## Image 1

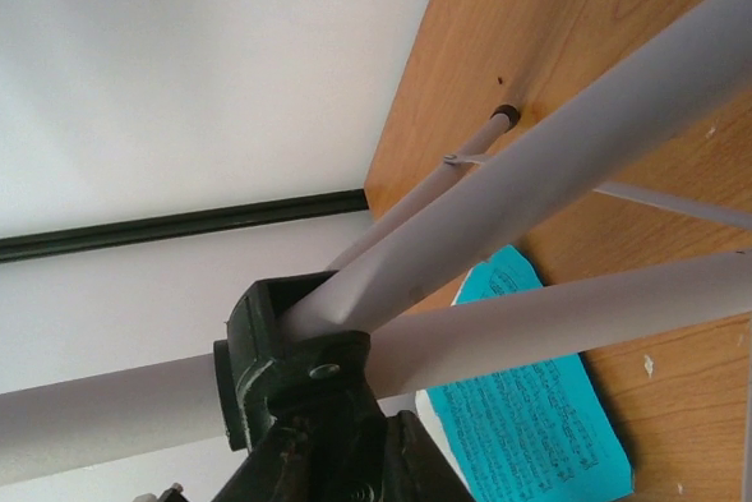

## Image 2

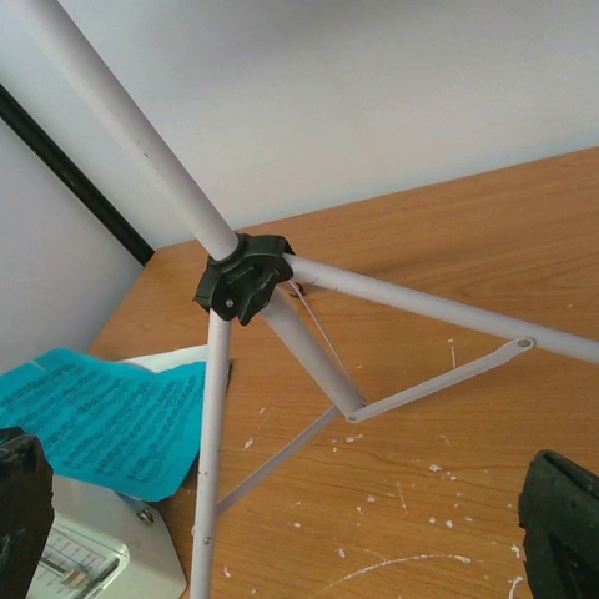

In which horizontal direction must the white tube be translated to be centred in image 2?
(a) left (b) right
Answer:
(b)
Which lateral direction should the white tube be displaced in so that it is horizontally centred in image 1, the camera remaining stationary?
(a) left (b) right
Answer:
(a)
